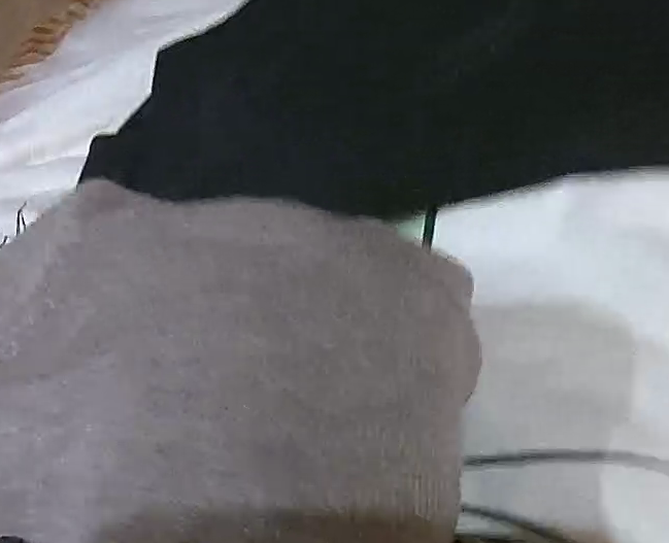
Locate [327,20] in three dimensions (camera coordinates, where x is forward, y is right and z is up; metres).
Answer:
(0.361, -0.001, 0.123)

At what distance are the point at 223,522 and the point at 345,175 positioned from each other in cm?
18.0

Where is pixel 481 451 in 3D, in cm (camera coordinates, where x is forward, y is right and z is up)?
(16.5, 3.3, -3.9)

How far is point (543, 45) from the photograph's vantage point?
0.28m

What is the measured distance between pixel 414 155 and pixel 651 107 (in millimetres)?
84

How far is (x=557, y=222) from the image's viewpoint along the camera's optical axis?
0.22 meters

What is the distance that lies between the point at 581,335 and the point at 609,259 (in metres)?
0.03

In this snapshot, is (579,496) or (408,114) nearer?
(579,496)

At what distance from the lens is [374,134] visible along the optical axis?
11.26 inches

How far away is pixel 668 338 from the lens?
6.61 inches

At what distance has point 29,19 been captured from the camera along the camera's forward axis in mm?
822

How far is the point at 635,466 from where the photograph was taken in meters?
0.14

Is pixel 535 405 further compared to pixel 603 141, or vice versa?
pixel 603 141

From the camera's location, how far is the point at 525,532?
0.14 metres

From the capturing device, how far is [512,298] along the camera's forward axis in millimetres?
202

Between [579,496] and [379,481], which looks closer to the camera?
[379,481]

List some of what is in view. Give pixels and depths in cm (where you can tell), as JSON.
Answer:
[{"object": "black cloth", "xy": [595, 39], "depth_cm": 26.6}, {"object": "sweater", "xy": [193, 359]}]

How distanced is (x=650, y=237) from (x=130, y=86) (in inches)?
15.09
